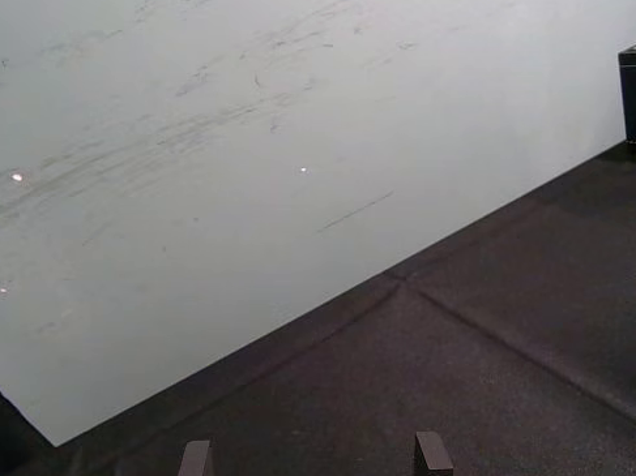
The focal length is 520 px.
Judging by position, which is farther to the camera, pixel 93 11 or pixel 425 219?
pixel 425 219

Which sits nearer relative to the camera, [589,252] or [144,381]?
[589,252]

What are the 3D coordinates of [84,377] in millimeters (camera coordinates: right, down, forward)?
(-302, 181, 649)

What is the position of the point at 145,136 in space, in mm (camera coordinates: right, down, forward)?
(-206, -122, 616)

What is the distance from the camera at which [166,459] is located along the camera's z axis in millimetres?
433

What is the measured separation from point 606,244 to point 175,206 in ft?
1.531

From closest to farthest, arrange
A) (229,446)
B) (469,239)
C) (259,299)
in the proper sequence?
1. (229,446)
2. (469,239)
3. (259,299)

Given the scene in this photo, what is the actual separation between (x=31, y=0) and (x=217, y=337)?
45.4 cm

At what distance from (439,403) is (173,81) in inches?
18.50

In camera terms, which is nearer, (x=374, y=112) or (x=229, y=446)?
(x=229, y=446)

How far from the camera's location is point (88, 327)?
64.2cm

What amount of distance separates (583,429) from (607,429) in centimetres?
1.3

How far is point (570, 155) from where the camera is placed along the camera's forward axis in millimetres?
787

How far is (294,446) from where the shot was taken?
1.255 ft

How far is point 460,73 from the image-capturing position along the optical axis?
0.694 m

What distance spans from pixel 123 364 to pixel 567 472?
21.47 inches

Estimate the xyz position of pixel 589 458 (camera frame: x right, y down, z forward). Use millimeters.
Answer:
(145, 118, 277)

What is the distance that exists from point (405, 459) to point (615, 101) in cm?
67.8

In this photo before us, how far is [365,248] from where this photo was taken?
0.706m

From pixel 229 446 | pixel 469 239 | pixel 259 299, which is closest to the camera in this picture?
pixel 229 446

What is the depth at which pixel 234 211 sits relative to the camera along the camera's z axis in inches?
25.89

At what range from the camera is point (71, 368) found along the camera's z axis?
0.645m

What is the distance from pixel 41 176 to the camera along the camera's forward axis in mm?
599
